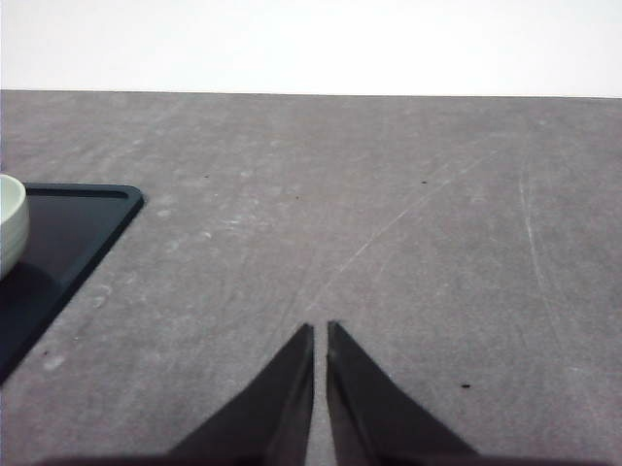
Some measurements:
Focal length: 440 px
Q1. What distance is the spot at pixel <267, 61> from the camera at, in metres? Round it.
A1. That's 0.68 metres.

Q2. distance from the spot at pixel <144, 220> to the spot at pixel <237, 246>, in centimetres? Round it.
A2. I get 10 centimetres.

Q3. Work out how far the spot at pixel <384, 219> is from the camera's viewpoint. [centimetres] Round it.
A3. Estimated at 39 centimetres.

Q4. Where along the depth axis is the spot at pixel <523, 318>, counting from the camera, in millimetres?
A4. Roughly 290 millimetres.

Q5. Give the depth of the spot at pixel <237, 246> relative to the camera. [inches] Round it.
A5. Looks like 14 inches.

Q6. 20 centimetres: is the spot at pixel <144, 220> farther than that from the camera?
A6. Yes.

